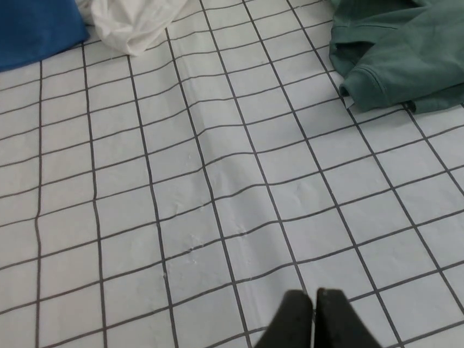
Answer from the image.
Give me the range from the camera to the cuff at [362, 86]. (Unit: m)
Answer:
0.42 m
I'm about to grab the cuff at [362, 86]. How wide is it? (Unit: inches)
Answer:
1 in
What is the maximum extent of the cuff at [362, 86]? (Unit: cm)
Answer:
4 cm
